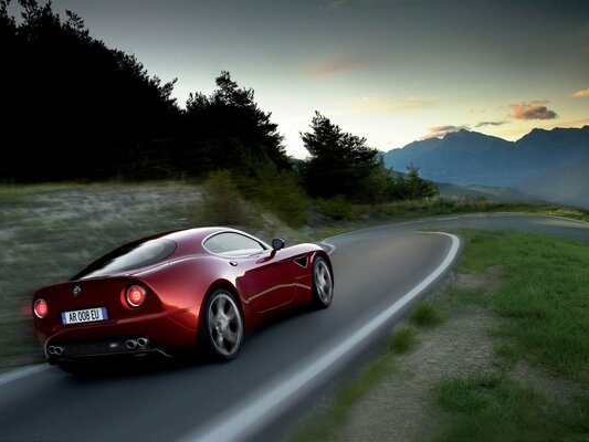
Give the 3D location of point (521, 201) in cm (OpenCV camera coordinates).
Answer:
(2039, -174, 5874)

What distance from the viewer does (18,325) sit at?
7568mm

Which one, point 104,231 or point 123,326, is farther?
point 104,231

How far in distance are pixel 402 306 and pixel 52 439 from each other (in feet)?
16.0

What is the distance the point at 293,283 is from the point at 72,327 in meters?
2.75

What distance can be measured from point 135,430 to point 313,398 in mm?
1236

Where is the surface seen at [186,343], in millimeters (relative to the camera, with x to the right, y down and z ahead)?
(-909, 1025, 5472)

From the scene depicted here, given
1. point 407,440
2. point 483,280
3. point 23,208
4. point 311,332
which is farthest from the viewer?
point 23,208

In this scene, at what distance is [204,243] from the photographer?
6323mm

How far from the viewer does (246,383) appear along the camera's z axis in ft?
16.9

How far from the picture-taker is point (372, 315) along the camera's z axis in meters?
7.62

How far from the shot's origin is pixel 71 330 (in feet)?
17.8

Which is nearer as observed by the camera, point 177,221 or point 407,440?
point 407,440

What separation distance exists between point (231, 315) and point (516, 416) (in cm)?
289

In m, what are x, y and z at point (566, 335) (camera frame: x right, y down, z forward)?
(2.47, 1.04, 5.94)

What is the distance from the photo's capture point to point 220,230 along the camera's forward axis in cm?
683

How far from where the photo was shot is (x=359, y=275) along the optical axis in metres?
11.5

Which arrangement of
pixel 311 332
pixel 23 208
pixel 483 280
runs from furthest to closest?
pixel 23 208 > pixel 483 280 > pixel 311 332

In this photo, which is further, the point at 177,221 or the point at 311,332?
the point at 177,221

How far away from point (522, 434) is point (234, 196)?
15.4 m

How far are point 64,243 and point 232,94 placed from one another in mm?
54778

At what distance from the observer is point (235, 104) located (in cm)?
6265

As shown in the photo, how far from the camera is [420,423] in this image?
3946 millimetres
